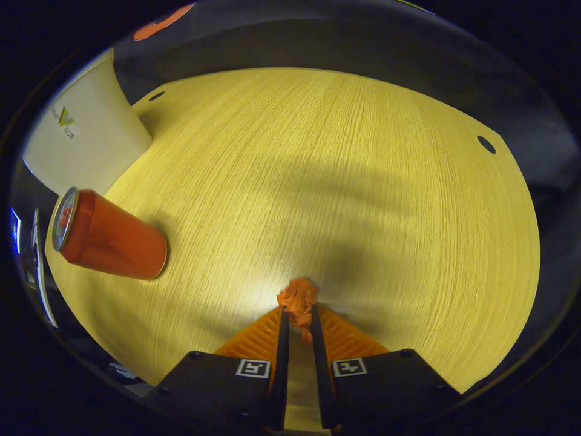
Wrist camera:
<question>Which one is deeper in the image, the crumpled paper located at (298, 301) or the wooden desktop located at (335, 182)? Answer in JSON.</question>
<answer>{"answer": "wooden desktop"}</answer>
<question>Going by depth from the camera, is the point at (190, 156) the nearer one relative to the point at (430, 195)? Answer in JSON.</question>
<answer>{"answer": false}</answer>
<question>How far is the point at (257, 158) from where the picture was taken? Use millimetres. Answer in JSON.</question>
<answer>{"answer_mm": 208}</answer>
<question>Tell me the distance from the viewpoint to the point at (143, 155). Use millimetres. Answer in JSON.</question>
<answer>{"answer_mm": 244}</answer>
<question>Range to the point at (310, 298)? Use millimetres. Answer in JSON.</question>
<answer>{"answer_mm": 135}</answer>
<question>Depth of the point at (207, 179) from the viewer? Use millimetres. Answer in JSON.</question>
<answer>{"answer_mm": 203}</answer>
<question>Let me know the depth of the point at (409, 176). Use millimetres. Answer in JSON.</question>
<answer>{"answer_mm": 184}</answer>
